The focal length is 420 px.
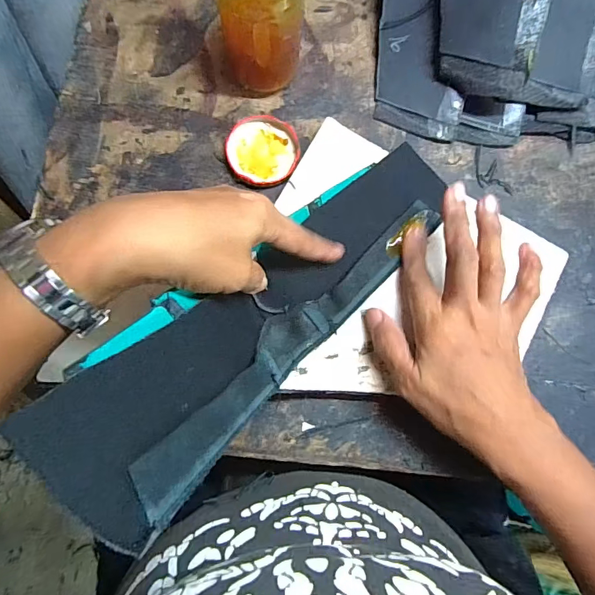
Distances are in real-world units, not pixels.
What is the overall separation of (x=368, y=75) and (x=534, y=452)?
1.062 ft

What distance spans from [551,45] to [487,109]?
0.063 m

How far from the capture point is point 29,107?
1.470 ft

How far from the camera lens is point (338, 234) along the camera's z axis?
1.029 feet

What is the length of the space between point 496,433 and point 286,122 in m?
0.286

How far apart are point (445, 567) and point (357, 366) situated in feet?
0.426

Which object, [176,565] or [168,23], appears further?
[168,23]

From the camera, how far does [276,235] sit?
0.253 metres

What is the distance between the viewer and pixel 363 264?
31.1cm

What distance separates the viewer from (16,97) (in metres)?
0.433

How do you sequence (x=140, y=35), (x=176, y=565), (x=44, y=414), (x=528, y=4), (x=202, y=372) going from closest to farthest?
1. (x=44, y=414)
2. (x=202, y=372)
3. (x=176, y=565)
4. (x=528, y=4)
5. (x=140, y=35)

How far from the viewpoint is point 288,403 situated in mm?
323

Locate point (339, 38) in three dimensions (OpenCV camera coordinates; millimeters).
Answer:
(38, -233, 379)

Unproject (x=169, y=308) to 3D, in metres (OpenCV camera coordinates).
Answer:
(-0.066, 0.006, 0.219)

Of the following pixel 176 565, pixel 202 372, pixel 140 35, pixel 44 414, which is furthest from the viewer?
pixel 140 35

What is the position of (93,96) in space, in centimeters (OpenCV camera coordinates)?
(-17.1, -16.9, 35.4)

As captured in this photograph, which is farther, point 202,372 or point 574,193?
point 574,193

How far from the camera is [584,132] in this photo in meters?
0.369

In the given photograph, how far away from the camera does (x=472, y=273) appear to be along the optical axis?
27.2 cm

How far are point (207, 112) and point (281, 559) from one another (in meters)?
0.331

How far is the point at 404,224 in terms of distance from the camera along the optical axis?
1.046ft

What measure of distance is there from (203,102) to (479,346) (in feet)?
0.958

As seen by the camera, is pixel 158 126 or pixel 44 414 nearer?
pixel 44 414
